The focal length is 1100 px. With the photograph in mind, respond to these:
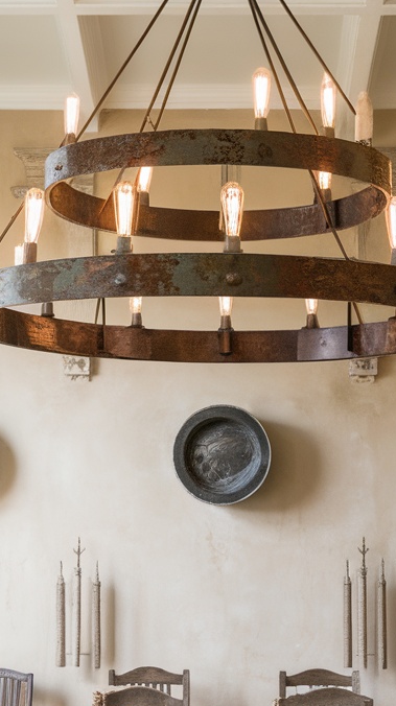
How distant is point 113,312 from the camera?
5832 mm

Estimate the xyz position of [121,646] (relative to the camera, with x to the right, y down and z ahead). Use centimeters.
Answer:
(-40, 152, 557)

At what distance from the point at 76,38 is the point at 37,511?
2.33m

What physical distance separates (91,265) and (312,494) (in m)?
3.18

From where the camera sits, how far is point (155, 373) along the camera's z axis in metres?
5.83

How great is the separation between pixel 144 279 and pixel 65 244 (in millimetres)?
3343

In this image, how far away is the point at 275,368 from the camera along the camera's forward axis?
19.2 feet

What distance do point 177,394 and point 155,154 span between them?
3.03 metres

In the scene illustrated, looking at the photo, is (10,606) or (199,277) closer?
(199,277)

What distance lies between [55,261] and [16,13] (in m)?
2.61

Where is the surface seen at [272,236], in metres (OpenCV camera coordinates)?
(0.25, -0.39, 3.74)

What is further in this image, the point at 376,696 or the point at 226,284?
the point at 376,696

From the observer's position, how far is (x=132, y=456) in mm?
5764

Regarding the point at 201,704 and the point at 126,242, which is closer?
the point at 126,242

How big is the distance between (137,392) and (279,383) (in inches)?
29.7

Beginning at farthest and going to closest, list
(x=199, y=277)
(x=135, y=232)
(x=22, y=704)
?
(x=22, y=704) > (x=135, y=232) > (x=199, y=277)

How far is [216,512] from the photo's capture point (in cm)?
568

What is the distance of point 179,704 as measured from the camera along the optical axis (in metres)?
4.54

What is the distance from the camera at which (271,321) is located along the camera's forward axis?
19.0 ft

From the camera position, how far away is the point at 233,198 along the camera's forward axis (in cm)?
292

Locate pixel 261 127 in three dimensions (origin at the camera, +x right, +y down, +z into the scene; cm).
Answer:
(17, -60, 305)

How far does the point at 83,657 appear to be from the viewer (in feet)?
18.2

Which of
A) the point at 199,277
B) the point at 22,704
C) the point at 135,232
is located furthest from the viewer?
the point at 22,704
